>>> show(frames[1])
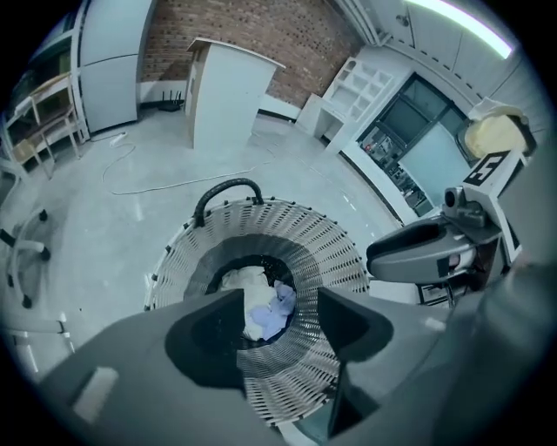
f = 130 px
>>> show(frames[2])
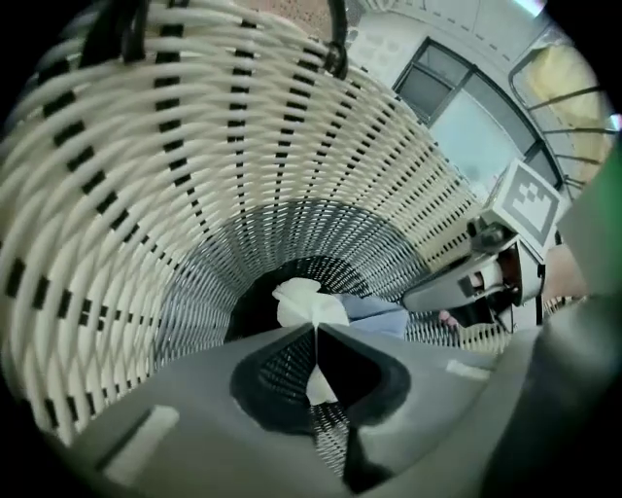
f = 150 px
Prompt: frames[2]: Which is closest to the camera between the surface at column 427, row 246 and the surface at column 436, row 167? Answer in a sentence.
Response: Of the surface at column 427, row 246 and the surface at column 436, row 167, the camera is closer to the surface at column 436, row 167.

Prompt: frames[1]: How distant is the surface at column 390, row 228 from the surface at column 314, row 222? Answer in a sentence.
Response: The surface at column 314, row 222 and the surface at column 390, row 228 sit about 6.9 feet from each other.

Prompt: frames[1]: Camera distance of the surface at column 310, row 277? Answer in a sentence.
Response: The surface at column 310, row 277 has a depth from the camera of 1.4 feet.

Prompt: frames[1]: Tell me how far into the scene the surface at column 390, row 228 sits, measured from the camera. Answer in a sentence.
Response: The camera is separated from the surface at column 390, row 228 by 5.5 feet.

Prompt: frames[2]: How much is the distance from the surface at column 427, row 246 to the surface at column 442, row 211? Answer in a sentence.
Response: The distance separating the surface at column 427, row 246 and the surface at column 442, row 211 is roughly 0.2 feet.

